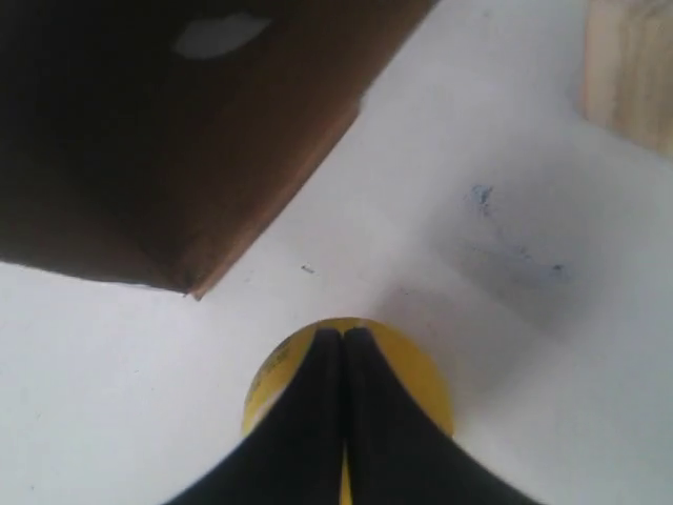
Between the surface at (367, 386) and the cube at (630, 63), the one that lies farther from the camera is the cube at (630, 63).
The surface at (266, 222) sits 21 cm from the camera.
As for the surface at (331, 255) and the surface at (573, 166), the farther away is the surface at (331, 255).
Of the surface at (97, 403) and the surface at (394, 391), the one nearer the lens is the surface at (394, 391).
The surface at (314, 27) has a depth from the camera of 22 cm.
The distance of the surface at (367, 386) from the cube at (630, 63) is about 11 cm.
